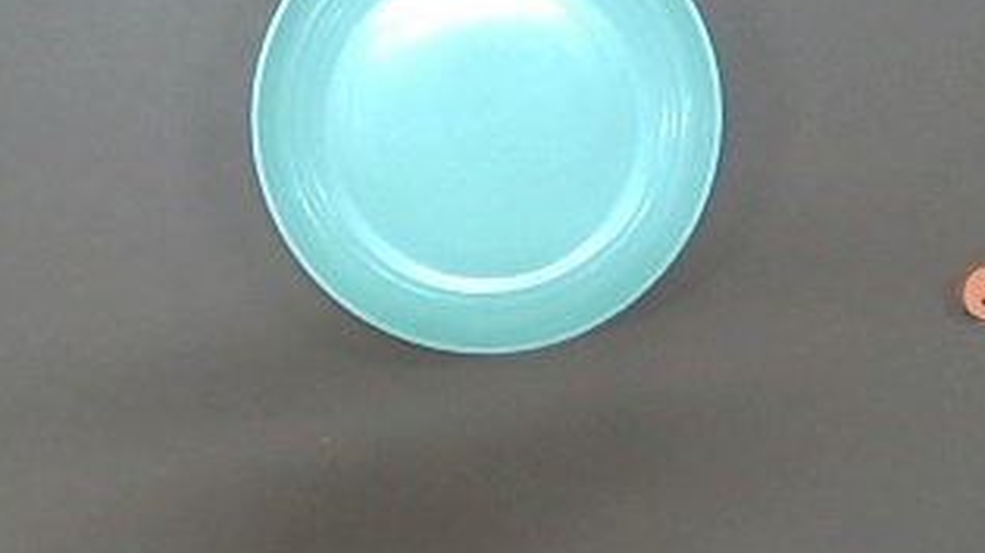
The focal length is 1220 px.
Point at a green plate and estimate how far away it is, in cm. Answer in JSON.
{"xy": [483, 117], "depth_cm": 52.4}
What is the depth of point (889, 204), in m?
0.540
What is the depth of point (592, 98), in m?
0.523
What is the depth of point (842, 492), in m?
0.561
